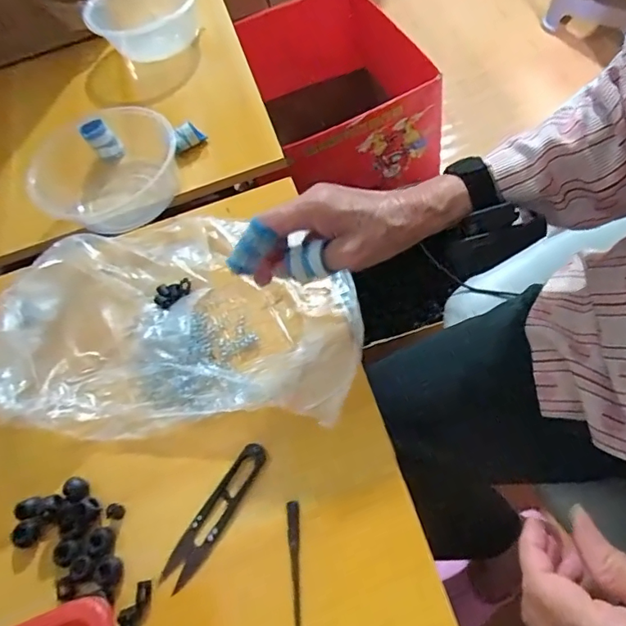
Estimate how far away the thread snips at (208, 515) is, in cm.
34.9
